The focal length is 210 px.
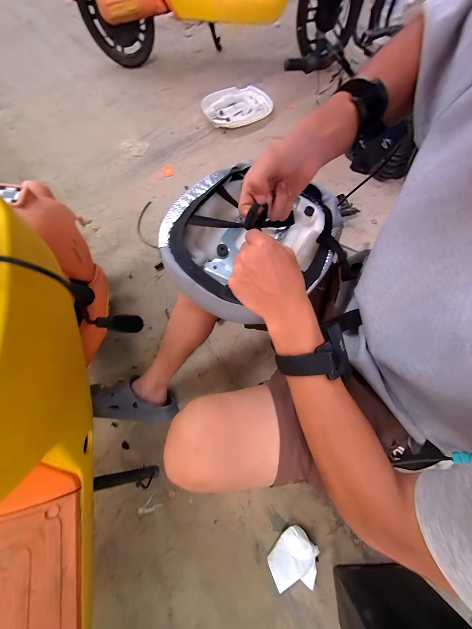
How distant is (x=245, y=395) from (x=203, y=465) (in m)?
0.095

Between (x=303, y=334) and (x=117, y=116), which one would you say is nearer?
(x=303, y=334)

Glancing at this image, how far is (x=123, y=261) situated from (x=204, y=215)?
0.577 meters

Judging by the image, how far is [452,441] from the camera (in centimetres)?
26.4

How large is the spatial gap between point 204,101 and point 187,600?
187.6 cm

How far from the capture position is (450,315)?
20.8cm

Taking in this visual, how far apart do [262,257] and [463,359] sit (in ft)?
0.668

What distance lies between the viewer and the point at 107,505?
1.837 ft

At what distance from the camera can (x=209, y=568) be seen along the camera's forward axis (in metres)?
0.508

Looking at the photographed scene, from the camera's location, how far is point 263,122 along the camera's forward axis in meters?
1.109

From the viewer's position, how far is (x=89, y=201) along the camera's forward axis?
35.97 inches

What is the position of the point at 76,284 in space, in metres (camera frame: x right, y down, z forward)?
(-0.363, -0.068, 0.477)

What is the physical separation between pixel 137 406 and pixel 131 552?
35.5cm

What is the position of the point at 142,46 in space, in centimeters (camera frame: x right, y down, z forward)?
(-55.5, -159.9, 124.6)

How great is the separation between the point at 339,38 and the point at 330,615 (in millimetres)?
2397

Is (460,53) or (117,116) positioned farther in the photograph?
(117,116)

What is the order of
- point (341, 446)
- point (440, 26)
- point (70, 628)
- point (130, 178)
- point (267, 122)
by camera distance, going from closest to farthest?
point (341, 446)
point (440, 26)
point (70, 628)
point (130, 178)
point (267, 122)

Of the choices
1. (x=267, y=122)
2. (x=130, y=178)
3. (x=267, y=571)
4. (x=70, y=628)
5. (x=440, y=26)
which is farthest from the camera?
(x=267, y=122)

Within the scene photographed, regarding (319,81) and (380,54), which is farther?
(319,81)

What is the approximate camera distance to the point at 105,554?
0.523m

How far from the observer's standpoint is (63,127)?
3.647ft

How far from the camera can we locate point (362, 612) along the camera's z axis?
37.7cm

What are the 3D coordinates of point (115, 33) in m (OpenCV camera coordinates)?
(-0.666, -1.547, 1.152)
